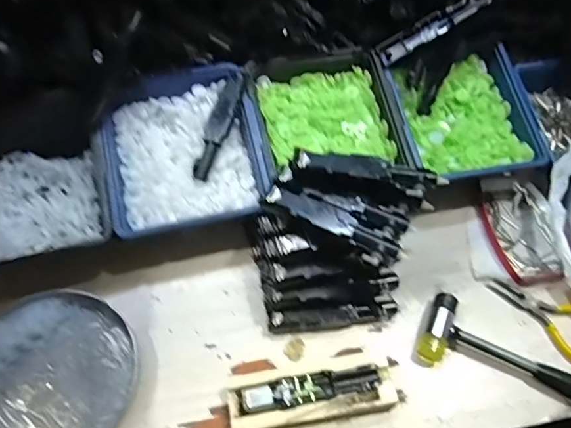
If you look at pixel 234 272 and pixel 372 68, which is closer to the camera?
pixel 234 272

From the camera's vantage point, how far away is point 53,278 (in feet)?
1.486

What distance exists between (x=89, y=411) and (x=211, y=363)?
10.7cm

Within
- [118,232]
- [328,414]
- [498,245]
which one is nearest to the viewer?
[328,414]

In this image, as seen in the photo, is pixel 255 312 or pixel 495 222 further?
pixel 495 222

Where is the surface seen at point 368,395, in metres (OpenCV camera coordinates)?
(0.070, 0.153, 0.393)

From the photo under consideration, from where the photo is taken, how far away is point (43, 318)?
0.426 metres

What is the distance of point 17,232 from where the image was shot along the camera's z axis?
17.84 inches

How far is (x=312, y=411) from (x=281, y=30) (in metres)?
0.371

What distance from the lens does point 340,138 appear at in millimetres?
496

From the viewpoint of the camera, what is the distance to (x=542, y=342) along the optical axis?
44.0cm

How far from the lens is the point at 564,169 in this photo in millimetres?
481

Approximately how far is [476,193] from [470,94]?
115 mm

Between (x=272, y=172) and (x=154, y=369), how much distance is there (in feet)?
0.685

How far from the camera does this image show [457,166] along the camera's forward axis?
1.618ft

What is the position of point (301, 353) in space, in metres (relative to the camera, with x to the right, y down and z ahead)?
(0.015, 0.127, 0.426)

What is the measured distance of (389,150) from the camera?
482 millimetres

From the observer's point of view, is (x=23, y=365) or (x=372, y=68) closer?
(x=23, y=365)

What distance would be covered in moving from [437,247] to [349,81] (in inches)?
7.98

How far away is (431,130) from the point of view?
20.13 inches

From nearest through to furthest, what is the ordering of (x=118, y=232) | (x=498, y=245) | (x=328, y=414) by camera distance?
(x=328, y=414), (x=118, y=232), (x=498, y=245)

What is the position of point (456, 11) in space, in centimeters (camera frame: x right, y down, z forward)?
(17.6, -20.9, 48.8)

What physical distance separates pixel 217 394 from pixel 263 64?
336mm
